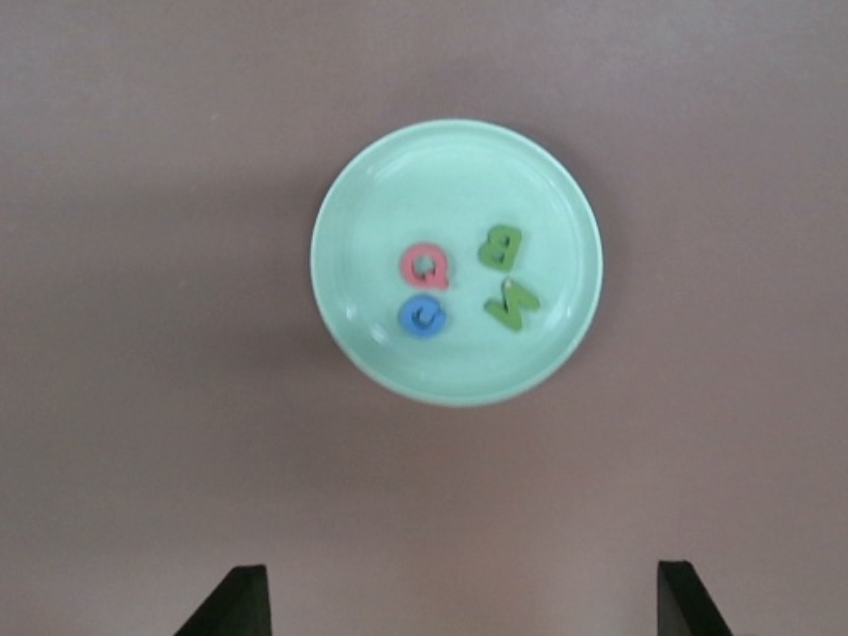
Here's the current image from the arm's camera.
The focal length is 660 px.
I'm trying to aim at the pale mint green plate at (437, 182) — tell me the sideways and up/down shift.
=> The offset is 34 millimetres to the left and 129 millimetres up.
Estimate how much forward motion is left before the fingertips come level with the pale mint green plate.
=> 304 millimetres from the fingertips.
